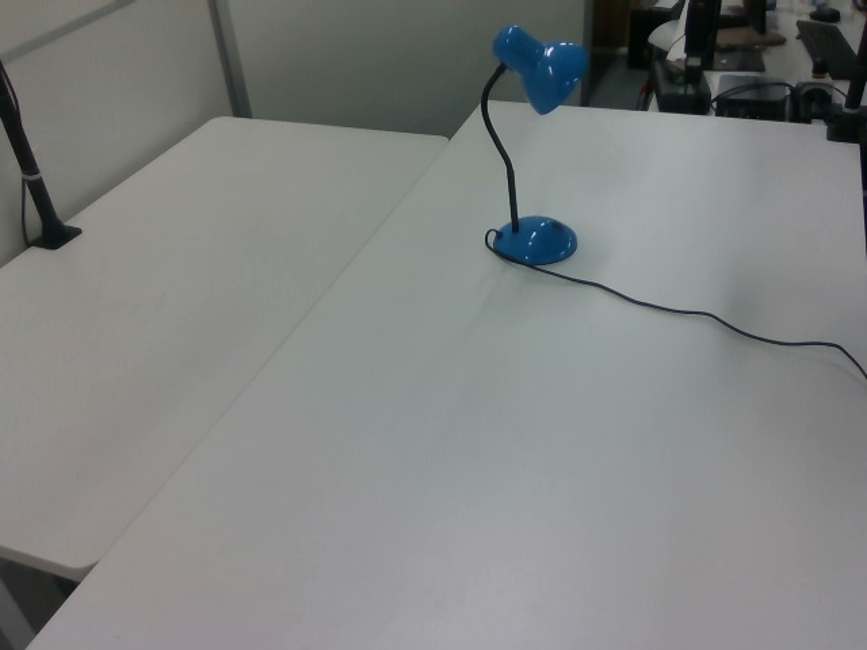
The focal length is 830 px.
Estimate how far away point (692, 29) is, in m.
1.02
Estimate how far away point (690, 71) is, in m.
1.06
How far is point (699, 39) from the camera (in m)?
1.13
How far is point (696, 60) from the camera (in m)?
1.05
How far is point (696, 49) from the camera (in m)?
1.03
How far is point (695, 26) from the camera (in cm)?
101.6
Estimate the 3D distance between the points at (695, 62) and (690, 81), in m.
0.03
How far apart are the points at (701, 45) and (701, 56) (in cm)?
3.2
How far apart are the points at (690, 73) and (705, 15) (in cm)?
7.9
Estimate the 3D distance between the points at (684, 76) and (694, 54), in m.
0.03
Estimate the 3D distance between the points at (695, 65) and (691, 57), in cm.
1.2
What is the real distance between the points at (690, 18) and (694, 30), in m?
0.01
